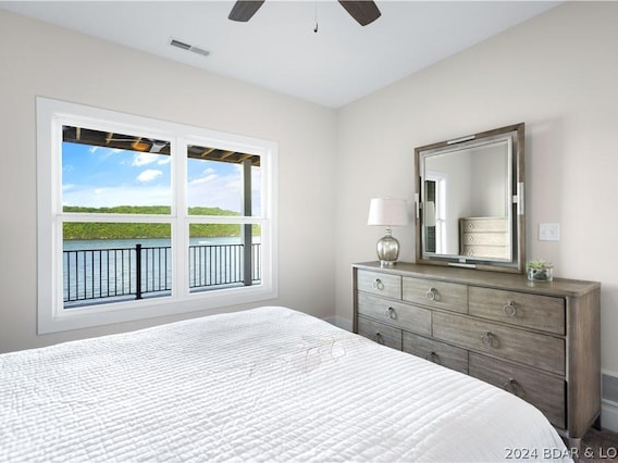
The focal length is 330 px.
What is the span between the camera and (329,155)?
4.01 m

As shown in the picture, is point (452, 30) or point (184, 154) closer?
point (452, 30)

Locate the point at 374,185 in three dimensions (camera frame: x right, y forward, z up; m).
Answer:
(0.72, 3.56, 0.50)

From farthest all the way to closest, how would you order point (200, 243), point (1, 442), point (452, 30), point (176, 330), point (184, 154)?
point (200, 243), point (184, 154), point (452, 30), point (176, 330), point (1, 442)

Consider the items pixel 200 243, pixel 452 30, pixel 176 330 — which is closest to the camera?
pixel 176 330

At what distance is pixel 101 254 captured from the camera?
14.0 feet

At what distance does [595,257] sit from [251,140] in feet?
9.80

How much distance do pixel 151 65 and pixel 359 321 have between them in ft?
9.42

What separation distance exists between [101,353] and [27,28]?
8.06ft

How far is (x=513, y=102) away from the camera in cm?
239

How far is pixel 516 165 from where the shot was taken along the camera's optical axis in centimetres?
231

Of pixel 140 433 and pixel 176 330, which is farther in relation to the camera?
pixel 176 330

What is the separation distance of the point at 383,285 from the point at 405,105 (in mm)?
1790

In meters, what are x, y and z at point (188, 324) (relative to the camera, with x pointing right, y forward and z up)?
(-0.63, 1.78, -0.49)

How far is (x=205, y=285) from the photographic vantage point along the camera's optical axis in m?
4.99

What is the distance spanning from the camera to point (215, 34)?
2.57m

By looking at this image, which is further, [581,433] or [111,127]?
[111,127]

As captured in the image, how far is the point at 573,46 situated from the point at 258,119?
8.69ft

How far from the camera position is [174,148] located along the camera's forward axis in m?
3.05

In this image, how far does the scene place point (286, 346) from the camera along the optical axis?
4.73 feet

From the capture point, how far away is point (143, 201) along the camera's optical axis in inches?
130

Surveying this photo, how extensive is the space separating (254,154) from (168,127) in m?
0.93

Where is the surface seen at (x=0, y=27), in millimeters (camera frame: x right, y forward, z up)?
(-2086, 2335, 1384)
